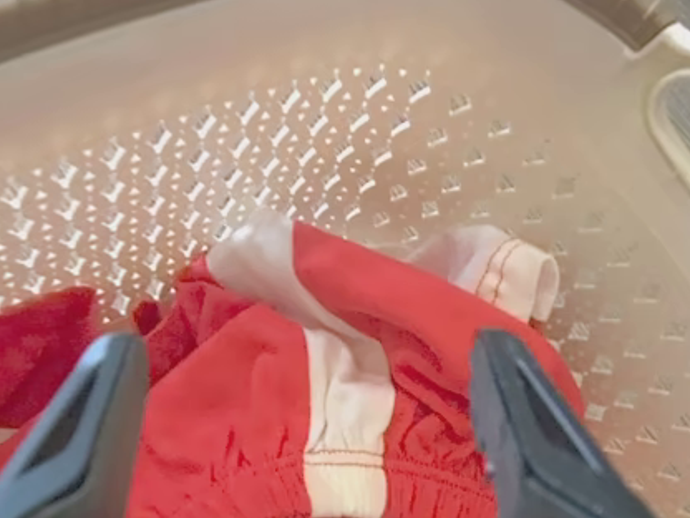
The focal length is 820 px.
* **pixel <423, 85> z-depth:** 21.9 cm
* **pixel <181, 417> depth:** 22.9 cm
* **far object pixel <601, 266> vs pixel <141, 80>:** pixel <601, 266>
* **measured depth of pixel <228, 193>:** 23.7 cm
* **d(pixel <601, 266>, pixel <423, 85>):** 7.1 cm
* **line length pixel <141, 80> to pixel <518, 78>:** 9.5 cm
